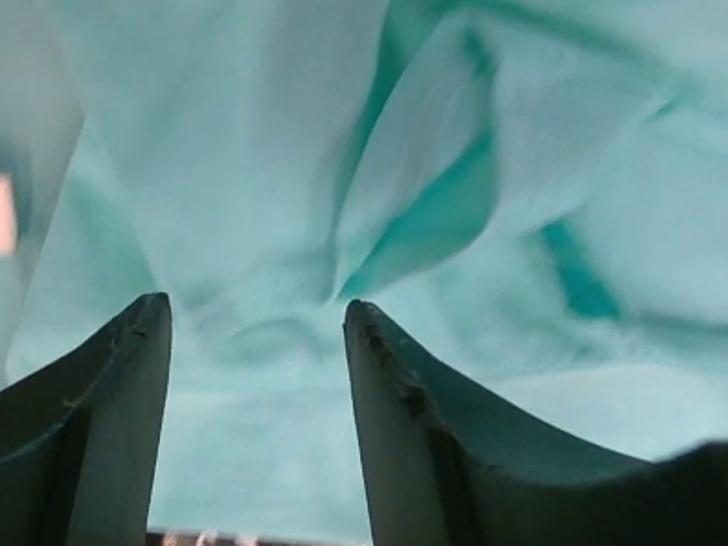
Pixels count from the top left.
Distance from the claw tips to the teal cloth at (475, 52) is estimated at 77mm.
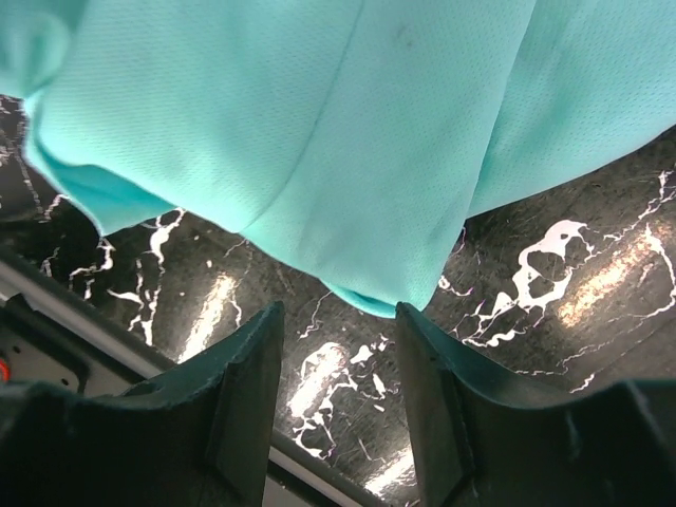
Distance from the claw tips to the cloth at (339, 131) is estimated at 62mm.
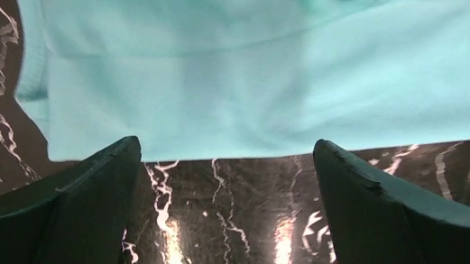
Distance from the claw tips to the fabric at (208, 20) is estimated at 85mm.
